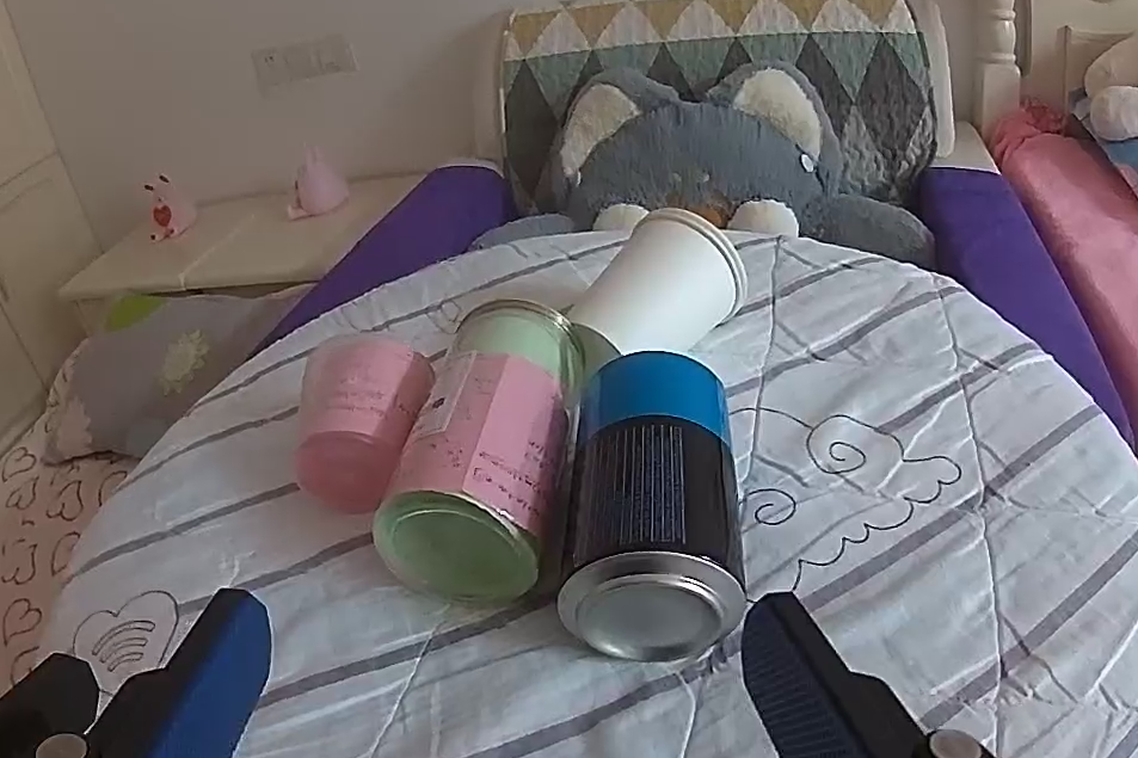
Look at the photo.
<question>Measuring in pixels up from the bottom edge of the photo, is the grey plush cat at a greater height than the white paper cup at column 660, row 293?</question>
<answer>yes</answer>
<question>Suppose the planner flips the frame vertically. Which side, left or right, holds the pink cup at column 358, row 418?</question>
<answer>left</answer>
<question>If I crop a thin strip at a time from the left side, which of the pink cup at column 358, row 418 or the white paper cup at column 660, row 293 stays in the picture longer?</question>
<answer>the white paper cup</answer>
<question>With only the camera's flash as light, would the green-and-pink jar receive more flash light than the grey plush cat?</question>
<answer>yes</answer>
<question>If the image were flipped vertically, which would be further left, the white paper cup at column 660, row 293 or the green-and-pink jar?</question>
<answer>the green-and-pink jar</answer>
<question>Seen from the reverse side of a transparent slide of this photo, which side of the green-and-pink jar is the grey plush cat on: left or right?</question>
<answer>left</answer>
